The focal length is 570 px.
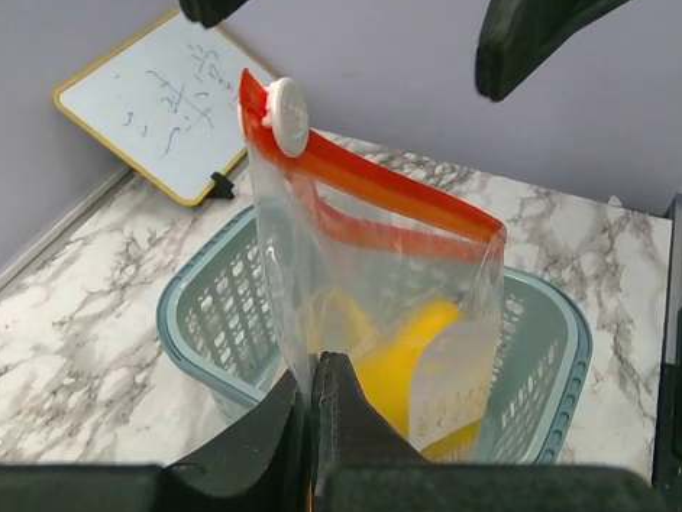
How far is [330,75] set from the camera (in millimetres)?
875

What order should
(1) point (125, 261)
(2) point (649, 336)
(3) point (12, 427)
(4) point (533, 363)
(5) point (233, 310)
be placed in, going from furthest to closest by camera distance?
(1) point (125, 261) → (2) point (649, 336) → (3) point (12, 427) → (5) point (233, 310) → (4) point (533, 363)

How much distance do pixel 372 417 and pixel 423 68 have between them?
2.533 feet

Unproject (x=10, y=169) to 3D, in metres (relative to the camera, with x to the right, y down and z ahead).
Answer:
(-0.385, -0.100, 0.668)

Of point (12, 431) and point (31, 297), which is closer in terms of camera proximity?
point (12, 431)

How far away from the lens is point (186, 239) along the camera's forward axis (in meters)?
0.720

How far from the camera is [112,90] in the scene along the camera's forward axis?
741 mm

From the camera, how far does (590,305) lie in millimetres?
643

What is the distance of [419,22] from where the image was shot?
76.6cm

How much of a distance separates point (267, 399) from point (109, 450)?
48.4cm

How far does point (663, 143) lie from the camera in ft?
2.407

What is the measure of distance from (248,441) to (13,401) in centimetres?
57.5

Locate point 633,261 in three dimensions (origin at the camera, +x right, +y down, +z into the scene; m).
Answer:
(0.361, 0.007, 0.694)

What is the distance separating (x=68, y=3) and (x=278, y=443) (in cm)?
74.8

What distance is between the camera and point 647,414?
546 millimetres

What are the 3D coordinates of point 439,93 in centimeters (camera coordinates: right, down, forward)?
(14.0, -23.0, 82.0)

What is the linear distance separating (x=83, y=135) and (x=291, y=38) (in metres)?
0.329

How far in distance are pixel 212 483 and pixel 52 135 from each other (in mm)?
753

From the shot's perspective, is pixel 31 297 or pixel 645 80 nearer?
pixel 31 297

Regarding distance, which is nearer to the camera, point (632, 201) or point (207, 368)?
point (207, 368)

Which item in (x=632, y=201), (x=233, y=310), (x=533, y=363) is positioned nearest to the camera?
(x=533, y=363)

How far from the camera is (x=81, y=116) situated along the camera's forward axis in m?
0.701

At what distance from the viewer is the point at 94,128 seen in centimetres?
70.2
